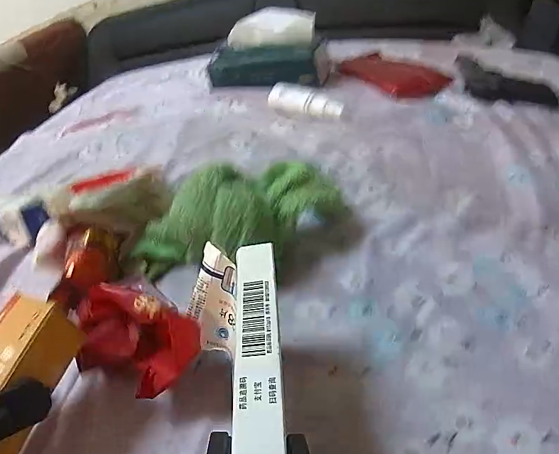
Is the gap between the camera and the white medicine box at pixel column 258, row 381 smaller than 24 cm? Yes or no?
yes
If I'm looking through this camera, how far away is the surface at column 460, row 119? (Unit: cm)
40.7
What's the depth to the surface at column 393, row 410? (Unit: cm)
17.3
